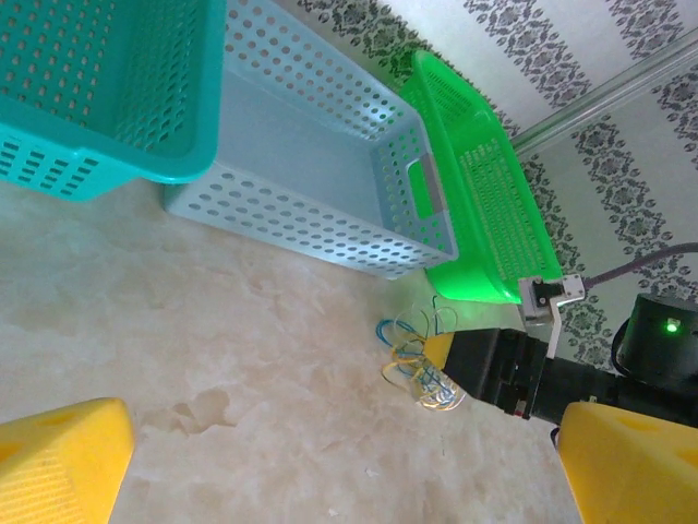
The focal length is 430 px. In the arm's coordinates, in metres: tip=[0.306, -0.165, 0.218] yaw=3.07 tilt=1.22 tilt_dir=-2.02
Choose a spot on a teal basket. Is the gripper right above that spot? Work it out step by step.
Teal basket: at (110, 84)
Where the gripper would land: (54, 497)
Offset right in the image ≈ -0.061 m, after correcting for the viewing angle (in raw pixels, the point is right of the landing spot)
Offset up in the image ≈ 0.269 m
Image right, in the arm's axes = (cos(yaw), sin(yaw)) = (cos(3.07), sin(3.07)) = (-0.997, 0.072)
Image up, in the arm's axes = (-sin(yaw), cos(yaw)) = (-0.072, -0.997)
Move = offset right × image right + offset up × image up = -0.061 × (-0.997, 0.072) + 0.269 × (-0.072, -0.997) = (0.041, -0.273) m
Target = tip + move = (0.306, -0.165) + (0.041, -0.273) = (0.347, -0.438) m
Length of the move = √(0.041² + (-0.273)²) = 0.276 m
Lined up (within 0.02 m)? 0.276 ≥ 0.02, so no
